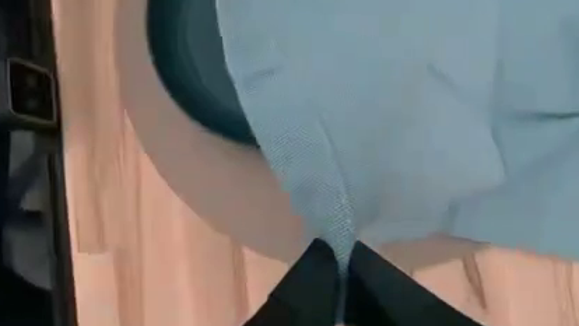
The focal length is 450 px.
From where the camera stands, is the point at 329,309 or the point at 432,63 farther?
the point at 432,63

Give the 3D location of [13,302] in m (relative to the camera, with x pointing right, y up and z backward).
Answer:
(-0.365, -0.185, -0.588)

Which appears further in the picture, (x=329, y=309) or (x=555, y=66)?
(x=555, y=66)

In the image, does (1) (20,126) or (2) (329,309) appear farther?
(1) (20,126)

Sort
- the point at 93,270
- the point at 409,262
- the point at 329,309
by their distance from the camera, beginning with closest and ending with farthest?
1. the point at 329,309
2. the point at 409,262
3. the point at 93,270

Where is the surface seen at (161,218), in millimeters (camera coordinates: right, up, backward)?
(-97, -43, -343)

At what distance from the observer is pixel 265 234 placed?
32.8 centimetres

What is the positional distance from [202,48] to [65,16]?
133 millimetres

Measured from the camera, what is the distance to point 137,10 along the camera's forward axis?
36.2cm

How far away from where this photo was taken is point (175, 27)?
33.0cm

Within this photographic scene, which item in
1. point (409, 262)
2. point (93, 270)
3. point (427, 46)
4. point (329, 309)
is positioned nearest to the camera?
point (329, 309)

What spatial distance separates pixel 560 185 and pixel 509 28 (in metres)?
0.106

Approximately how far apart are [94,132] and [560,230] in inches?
13.56

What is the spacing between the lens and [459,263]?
0.304 m

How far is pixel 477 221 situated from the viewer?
293 mm

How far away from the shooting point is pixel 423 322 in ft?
0.210

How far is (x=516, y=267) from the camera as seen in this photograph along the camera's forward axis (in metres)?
0.297

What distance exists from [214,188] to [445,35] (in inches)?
7.43

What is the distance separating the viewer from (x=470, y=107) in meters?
0.281

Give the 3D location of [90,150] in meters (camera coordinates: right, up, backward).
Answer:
(-0.158, 0.010, -0.359)

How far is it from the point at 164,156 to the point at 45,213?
111mm

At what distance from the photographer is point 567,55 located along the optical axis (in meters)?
0.291

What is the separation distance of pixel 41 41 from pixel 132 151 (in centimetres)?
12.1
